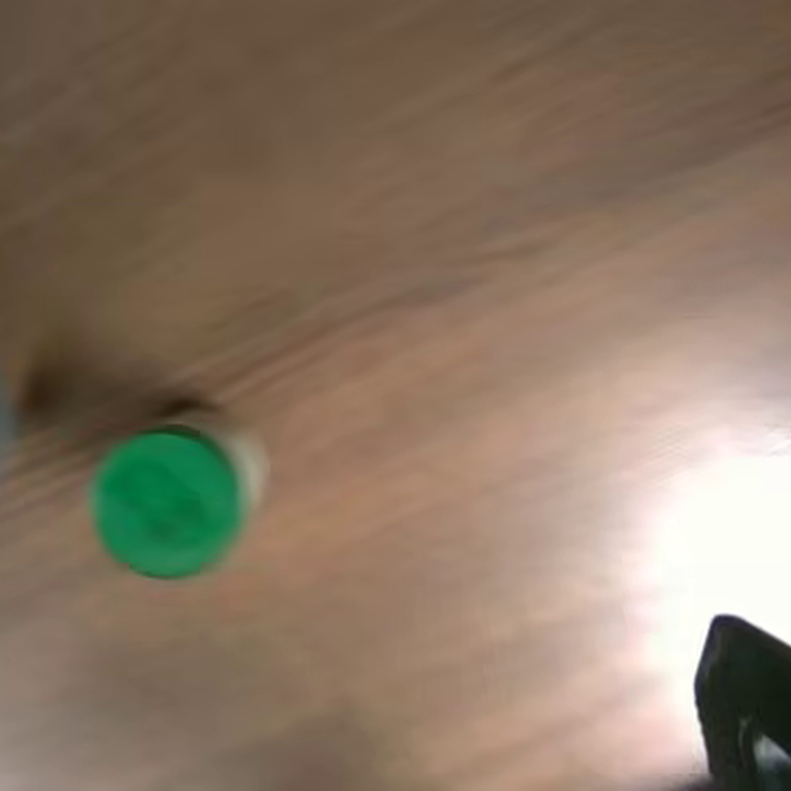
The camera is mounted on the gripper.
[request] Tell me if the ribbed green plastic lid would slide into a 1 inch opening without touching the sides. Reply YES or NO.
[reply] NO
